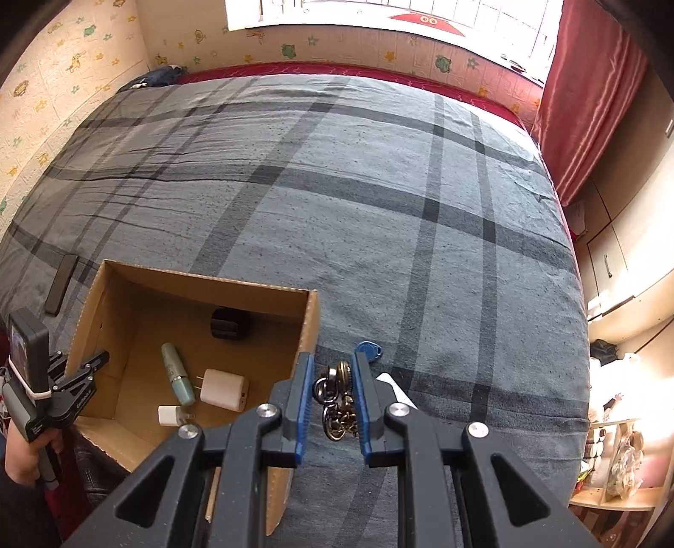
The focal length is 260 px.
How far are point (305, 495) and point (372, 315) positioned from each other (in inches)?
9.58

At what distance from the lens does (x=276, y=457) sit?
0.059 meters

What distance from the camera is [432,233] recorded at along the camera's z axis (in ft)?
1.328

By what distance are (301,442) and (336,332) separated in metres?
0.259

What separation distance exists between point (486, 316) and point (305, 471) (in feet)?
1.043

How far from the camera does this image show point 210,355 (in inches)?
11.73

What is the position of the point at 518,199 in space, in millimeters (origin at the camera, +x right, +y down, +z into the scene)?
(403, -175, 463)

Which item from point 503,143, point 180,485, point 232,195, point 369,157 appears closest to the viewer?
point 180,485

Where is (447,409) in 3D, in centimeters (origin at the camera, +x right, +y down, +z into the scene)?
(13.9, 16.6, 27.2)

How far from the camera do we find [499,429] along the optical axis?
25.0 cm

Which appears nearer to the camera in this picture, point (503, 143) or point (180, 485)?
point (180, 485)

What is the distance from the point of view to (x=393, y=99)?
24.41 inches

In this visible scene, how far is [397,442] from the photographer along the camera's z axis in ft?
0.212

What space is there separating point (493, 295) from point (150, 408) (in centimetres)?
53.0

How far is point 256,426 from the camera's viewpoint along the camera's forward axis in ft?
0.215

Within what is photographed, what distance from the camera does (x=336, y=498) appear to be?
21.7cm

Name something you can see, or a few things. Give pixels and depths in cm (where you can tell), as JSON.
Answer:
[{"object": "tag", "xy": [370, 351]}, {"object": "bed", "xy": [380, 202], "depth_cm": 43.2}, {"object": "box", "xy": [191, 292], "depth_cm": 25.3}]

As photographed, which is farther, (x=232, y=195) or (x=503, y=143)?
(x=503, y=143)
